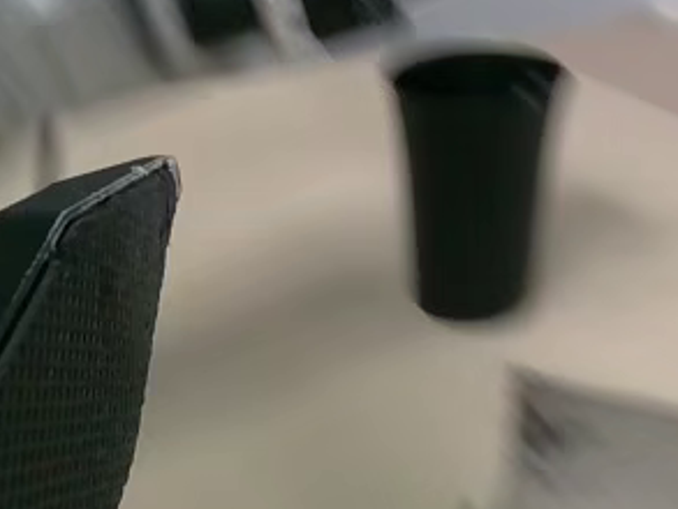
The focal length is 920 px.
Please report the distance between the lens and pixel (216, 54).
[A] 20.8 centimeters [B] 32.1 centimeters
[B]
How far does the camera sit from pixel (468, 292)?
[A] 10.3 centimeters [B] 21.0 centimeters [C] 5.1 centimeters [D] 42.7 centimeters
[D]
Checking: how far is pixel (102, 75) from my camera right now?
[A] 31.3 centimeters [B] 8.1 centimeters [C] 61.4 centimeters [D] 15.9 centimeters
[A]
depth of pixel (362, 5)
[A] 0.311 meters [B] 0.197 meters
[A]
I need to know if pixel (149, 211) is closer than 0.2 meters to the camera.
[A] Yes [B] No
[A]
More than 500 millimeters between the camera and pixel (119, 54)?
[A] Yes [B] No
[B]
